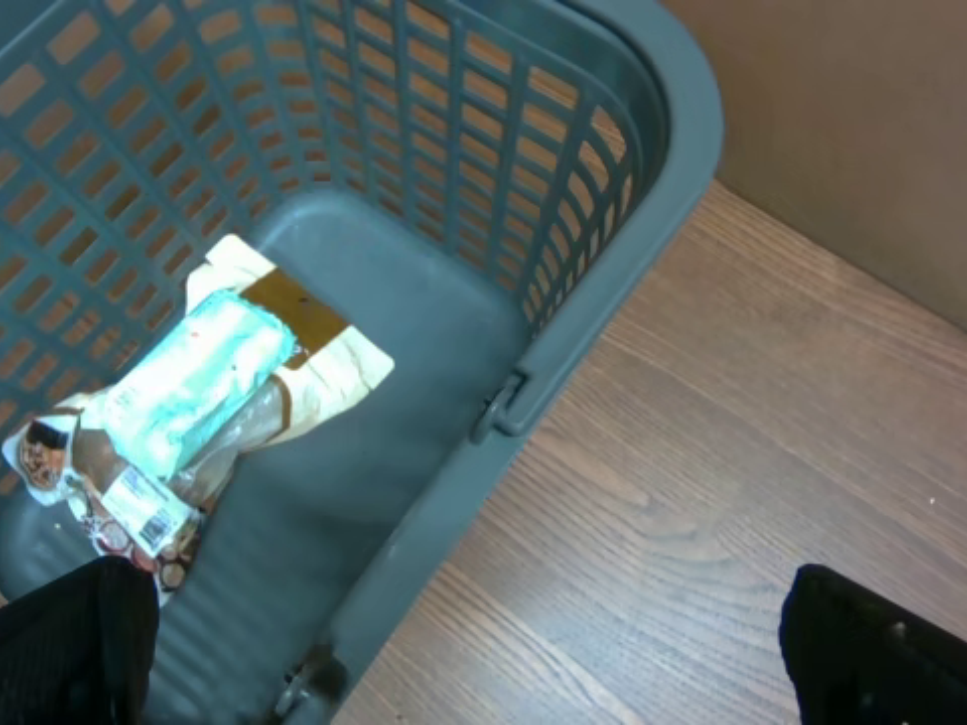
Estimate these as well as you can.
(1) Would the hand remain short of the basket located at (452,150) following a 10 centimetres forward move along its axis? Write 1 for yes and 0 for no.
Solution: 1
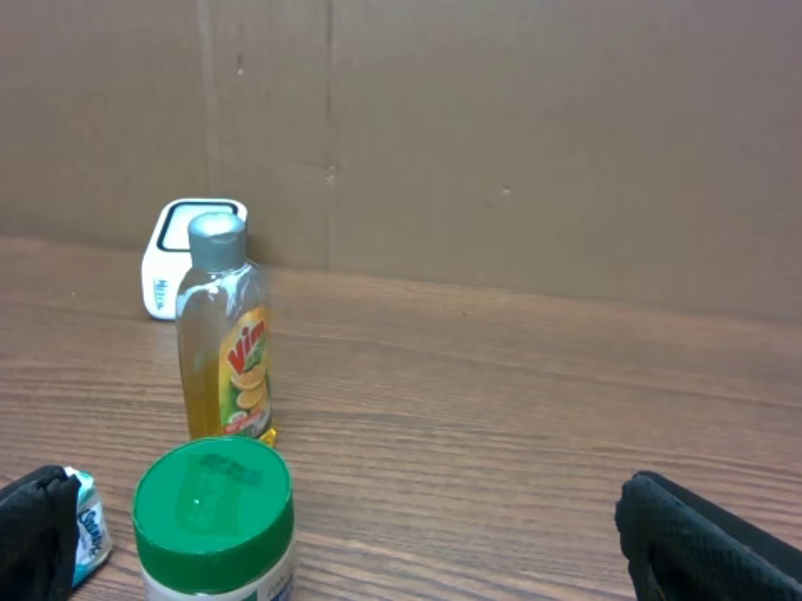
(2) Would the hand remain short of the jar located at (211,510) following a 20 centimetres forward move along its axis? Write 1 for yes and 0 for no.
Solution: 0
